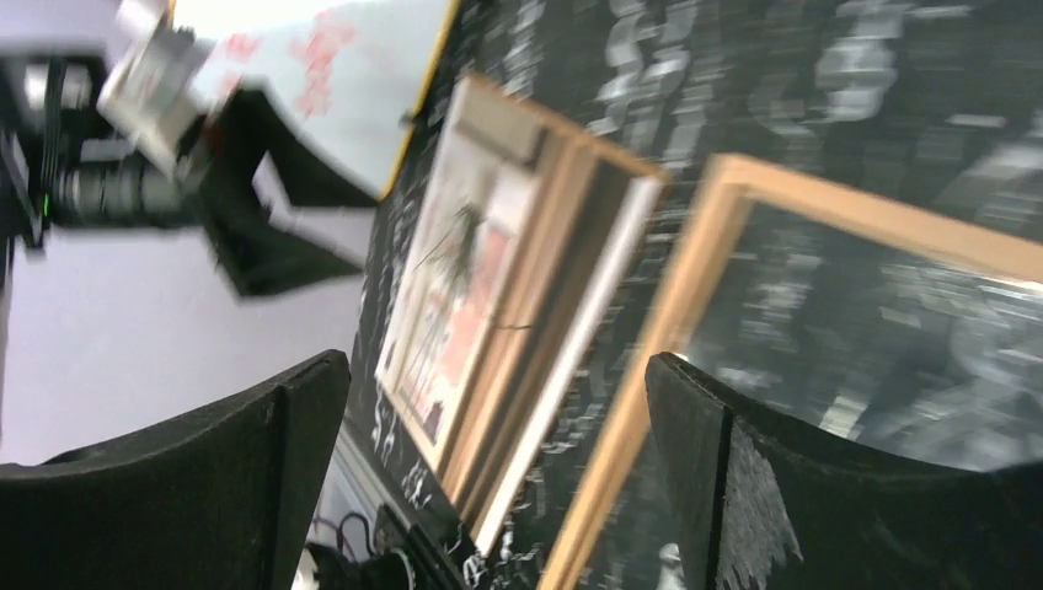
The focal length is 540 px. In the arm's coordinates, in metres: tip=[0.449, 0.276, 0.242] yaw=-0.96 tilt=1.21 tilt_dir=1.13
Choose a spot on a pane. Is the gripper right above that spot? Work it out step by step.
Pane: at (881, 341)
Spot straight below the gripper: (836, 348)
Error right in the picture ~ 0.021 m
Error up in the picture ~ 0.005 m
Picture right, in the arm's axes = (cos(yaw), sin(yaw)) = (cos(-0.96), sin(-0.96)) = (0.574, -0.819)
Picture up, in the arm's axes = (-sin(yaw), cos(yaw)) = (0.819, 0.574)
Move = error right * picture right + error up * picture up = 0.021 * (0.574, -0.819) + 0.005 * (0.819, 0.574) = (0.016, -0.014) m
Target = tip + move = (0.449, 0.276) + (0.016, -0.014) = (0.465, 0.262) m
Distance to move = sqrt(0.016**2 + (-0.014)**2) = 0.021 m
Lined up (within 0.02 m)? 0.021 >= 0.02, so no
